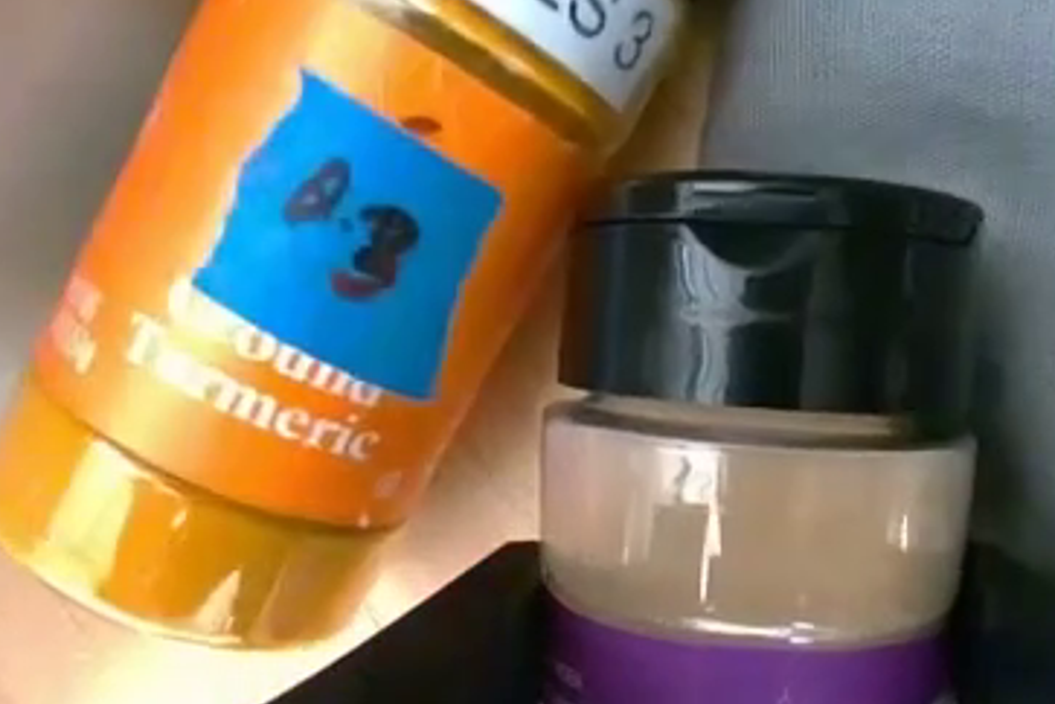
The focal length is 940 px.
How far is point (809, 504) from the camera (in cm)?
8.1
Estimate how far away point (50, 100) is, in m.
0.124
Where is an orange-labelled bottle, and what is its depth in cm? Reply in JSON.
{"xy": [425, 53], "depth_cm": 8.5}
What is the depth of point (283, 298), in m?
0.088
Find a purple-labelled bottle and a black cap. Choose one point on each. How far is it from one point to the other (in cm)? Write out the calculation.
Purple-labelled bottle: at (760, 452), depth ~ 8.0 cm
Black cap: at (765, 286), depth ~ 8.0 cm
Offset in the image plane ~ 1.4 cm
Depth offset = 8.0 - 8.0 = 0.0 cm
Total distance = sqrt(offset in the image plane**2 + depth offset**2) = sqrt(1.4**2 + 0.0**2) = 1.4 cm
